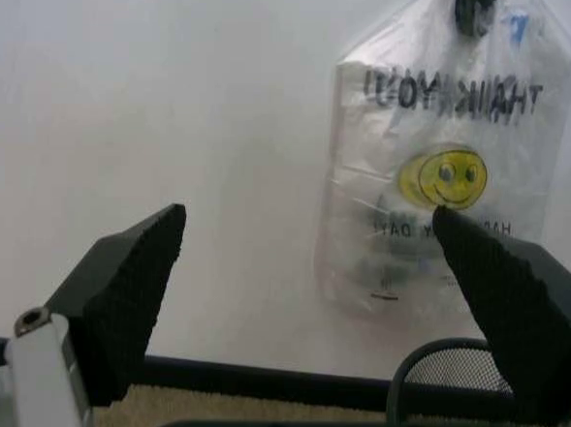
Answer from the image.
**what's the real distance the garbage bag at pixel 439,165 to the spot at pixel 32,172
[A] 61.6 cm
[B] 39.9 cm**
A

**what's the real distance the spot at pixel 303,82 to the spot at pixel 418,55
[A] 23.9 cm
[B] 37.5 cm
[C] 15.2 cm**
C

**what's the real distance the spot at pixel 429,409 to the spot at pixel 221,179
[A] 49.7 cm
[B] 26.6 cm**
A

**what's the real distance the spot at pixel 378,146 to the spot at pixel 267,305
[A] 16.8 cm
[B] 26.9 cm**
B

**distance from camera to the garbage bag at pixel 439,165?
[A] 43.5 cm
[B] 72.0 cm
[C] 119.2 cm
[D] 26.3 cm**
A

**Please report the distance between the lens and the spot at pixel 32,172.
[A] 96.0 cm
[B] 49.2 cm**
B

**Find the distance between the spot at pixel 378,146 and the camera.
[A] 43.8 cm
[B] 62.3 cm**
A

**distance from camera to the spot at pixel 267,305?
[A] 54.4 cm
[B] 92.8 cm
[C] 31.9 cm
[D] 18.7 cm**
A

